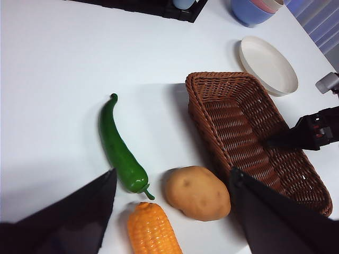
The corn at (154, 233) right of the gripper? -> no
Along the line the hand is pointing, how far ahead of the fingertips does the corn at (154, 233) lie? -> 9.2 centimeters
